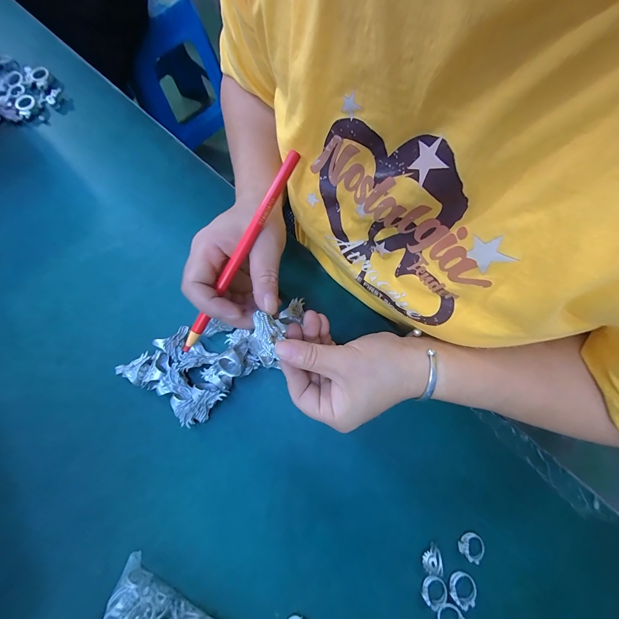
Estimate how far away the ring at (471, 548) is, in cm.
25.5
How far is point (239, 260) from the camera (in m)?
0.208
